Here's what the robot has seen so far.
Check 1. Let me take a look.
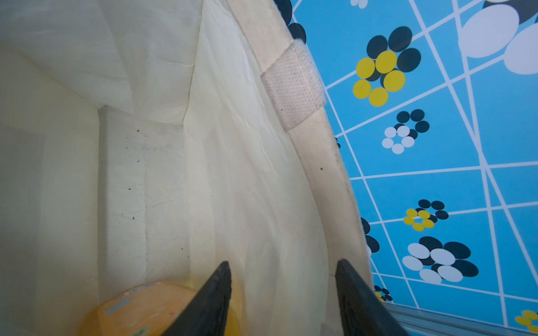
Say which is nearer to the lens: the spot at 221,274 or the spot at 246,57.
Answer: The spot at 221,274, by the look of it.
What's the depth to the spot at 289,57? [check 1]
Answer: It's roughly 10.3 cm from the lens.
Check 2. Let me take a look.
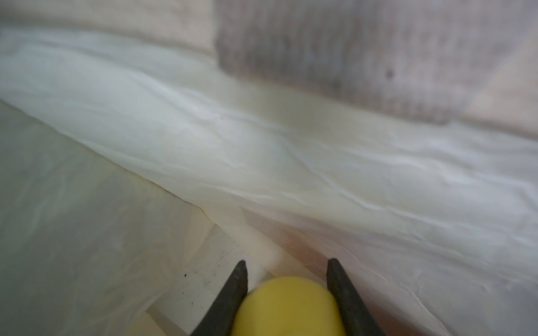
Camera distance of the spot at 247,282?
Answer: Around 7.8 cm.
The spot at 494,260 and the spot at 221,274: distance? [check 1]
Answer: It's about 53.0 cm.
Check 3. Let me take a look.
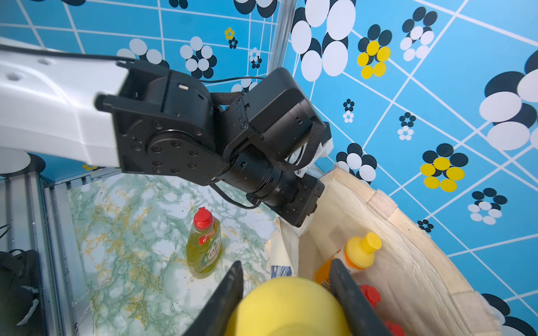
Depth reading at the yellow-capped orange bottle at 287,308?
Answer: Looks like 6.8 cm.
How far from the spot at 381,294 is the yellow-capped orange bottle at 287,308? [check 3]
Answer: The distance is about 41.8 cm.
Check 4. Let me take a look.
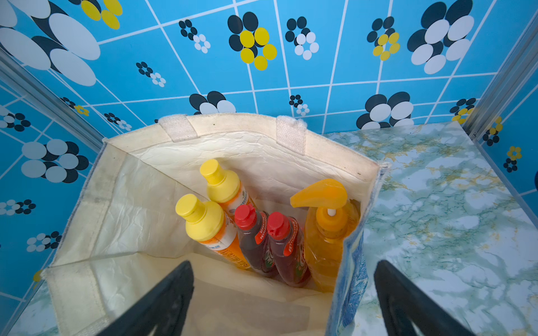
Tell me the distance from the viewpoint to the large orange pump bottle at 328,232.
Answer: About 21.1 cm from the camera.
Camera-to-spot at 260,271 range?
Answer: It's roughly 33.7 cm from the lens.
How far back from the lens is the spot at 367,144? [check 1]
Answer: I'd estimate 39.9 cm.
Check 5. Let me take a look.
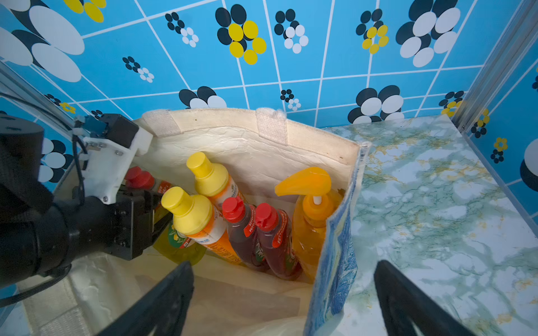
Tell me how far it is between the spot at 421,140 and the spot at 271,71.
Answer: About 44.1 cm.
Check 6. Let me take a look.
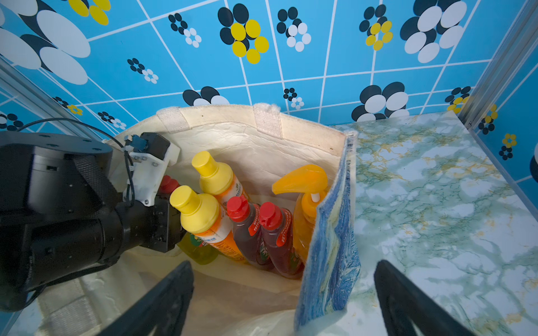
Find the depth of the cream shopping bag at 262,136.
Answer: Roughly 23.8 cm.
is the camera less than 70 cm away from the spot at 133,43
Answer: yes
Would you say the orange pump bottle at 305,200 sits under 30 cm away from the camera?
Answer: yes
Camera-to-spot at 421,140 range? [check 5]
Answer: I'd say 51.2 cm.
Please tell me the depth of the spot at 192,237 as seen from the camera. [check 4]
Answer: It's roughly 26.0 cm from the lens.
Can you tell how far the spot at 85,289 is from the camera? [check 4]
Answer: Looks like 19.4 cm.
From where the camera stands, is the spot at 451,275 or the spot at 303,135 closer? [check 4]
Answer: The spot at 303,135 is in front.
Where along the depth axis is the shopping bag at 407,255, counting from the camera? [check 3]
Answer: Roughly 31.4 cm from the viewpoint.
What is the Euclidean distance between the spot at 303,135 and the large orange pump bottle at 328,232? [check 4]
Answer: Straight line: 10.5 cm.
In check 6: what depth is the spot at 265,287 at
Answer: About 33.2 cm from the camera.
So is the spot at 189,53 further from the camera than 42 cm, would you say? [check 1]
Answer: no
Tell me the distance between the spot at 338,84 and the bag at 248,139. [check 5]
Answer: Just about 36.6 cm.
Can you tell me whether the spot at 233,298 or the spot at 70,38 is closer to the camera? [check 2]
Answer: Should be the spot at 70,38.
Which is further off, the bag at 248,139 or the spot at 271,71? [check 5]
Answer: The spot at 271,71 is the farther one.
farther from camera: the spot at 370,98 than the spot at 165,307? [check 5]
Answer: yes
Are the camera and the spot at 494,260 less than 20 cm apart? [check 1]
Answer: no
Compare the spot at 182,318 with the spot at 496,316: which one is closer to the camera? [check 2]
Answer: The spot at 496,316, it seems.
